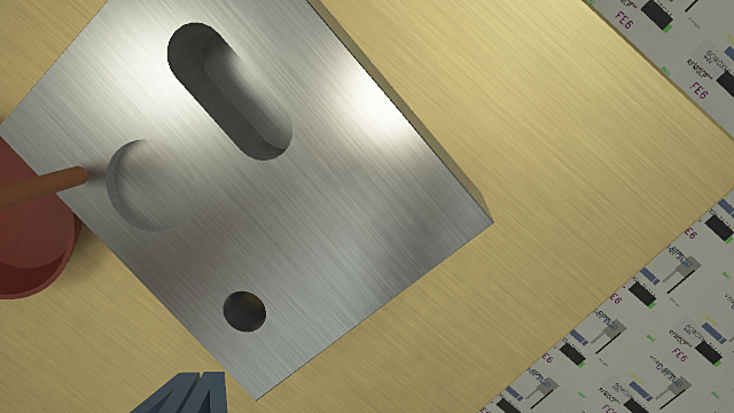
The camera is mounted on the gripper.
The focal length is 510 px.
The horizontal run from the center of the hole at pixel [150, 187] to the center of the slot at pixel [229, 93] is 55 mm.
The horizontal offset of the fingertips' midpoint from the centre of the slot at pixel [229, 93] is 67 mm.
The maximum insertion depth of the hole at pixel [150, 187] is 6 mm.
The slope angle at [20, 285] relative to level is 66°.
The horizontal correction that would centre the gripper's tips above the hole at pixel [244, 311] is 51 mm.
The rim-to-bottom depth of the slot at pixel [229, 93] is 33 mm.
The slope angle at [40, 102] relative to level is 0°.
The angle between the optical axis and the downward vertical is 16°.
